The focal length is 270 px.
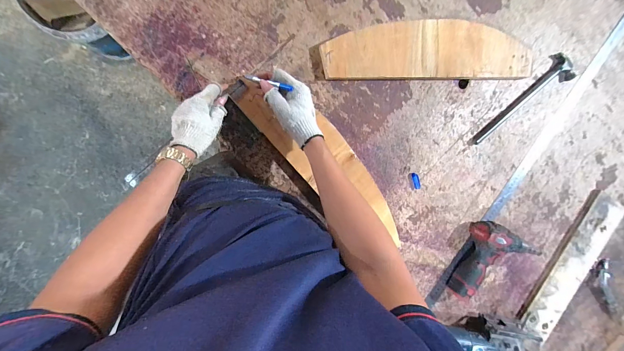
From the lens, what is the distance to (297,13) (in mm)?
559

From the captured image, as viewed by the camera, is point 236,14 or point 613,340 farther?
point 613,340

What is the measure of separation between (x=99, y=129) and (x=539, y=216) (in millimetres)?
1575

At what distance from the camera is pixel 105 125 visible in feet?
3.825

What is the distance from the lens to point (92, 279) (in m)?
0.320

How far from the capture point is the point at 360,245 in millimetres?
397

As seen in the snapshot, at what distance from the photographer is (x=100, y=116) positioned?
3.805ft

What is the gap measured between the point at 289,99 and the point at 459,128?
416mm

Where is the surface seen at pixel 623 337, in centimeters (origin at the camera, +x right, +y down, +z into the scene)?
(162.7, 84.7, 143.4)

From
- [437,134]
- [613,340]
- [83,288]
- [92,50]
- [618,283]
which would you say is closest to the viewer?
[83,288]

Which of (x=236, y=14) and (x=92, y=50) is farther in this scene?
(x=92, y=50)

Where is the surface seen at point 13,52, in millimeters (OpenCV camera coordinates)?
(-1145, -470, 1051)

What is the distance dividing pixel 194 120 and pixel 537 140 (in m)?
0.778

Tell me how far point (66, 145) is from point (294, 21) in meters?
1.155

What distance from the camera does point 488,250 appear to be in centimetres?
62.7

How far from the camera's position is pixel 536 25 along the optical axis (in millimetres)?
647

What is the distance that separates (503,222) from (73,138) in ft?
5.116

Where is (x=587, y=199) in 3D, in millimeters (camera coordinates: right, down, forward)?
(701, 61, 699)

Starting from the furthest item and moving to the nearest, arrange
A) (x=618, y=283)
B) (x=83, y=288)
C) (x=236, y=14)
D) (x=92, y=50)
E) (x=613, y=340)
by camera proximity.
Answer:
1. (x=613, y=340)
2. (x=92, y=50)
3. (x=618, y=283)
4. (x=236, y=14)
5. (x=83, y=288)

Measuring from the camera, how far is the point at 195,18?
532 mm

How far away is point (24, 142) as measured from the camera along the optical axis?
1085mm

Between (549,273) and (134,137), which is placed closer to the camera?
(549,273)

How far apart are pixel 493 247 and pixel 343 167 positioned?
384mm
